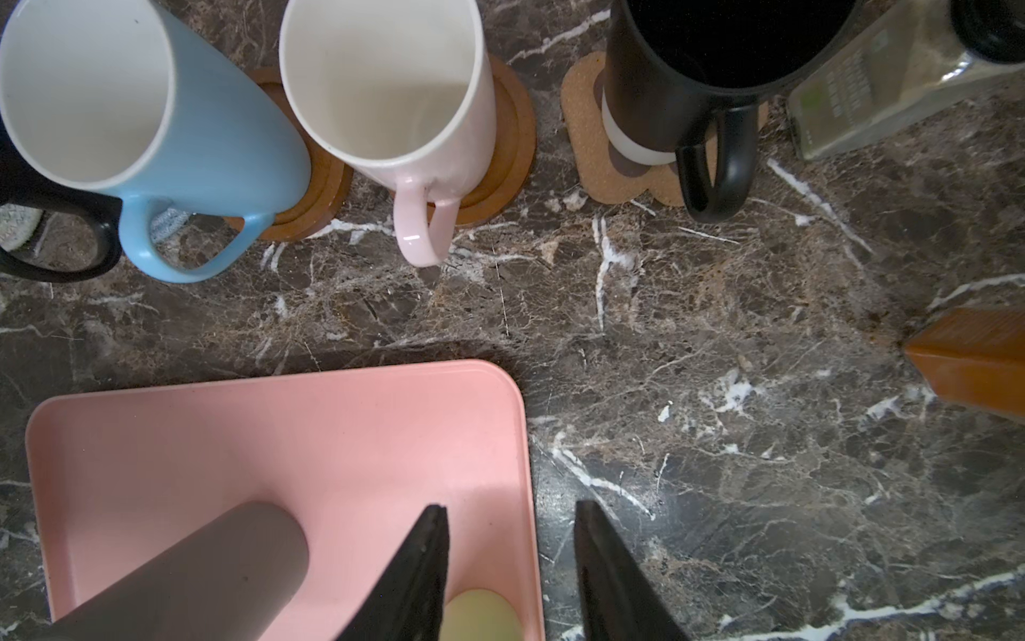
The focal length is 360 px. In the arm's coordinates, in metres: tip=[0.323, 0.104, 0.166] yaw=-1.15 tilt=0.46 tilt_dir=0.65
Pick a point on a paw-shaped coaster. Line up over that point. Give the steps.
Paw-shaped coaster: at (588, 127)
Going straight down, the gripper lands at: (534, 390)
Gap right in the image: about 0.036 m
Gap up in the image: about 0.163 m
Image right, in the arm's axes = (cos(yaw), sin(yaw)) = (cos(-1.15), sin(-1.15)) = (0.408, -0.913)
Image up, in the arm's axes = (-sin(yaw), cos(yaw)) = (0.913, 0.408)
Move = gap right * image right + gap up * image up = 0.036 * (0.408, -0.913) + 0.163 * (0.913, 0.408) = (0.164, 0.034) m
Target = tip + move = (0.323, 0.104) + (0.164, 0.034) = (0.487, 0.138) m
Distance to move = sqrt(0.164^2 + 0.034^2) = 0.167 m
Already lined up (within 0.02 m)? 0.167 >= 0.02, so no
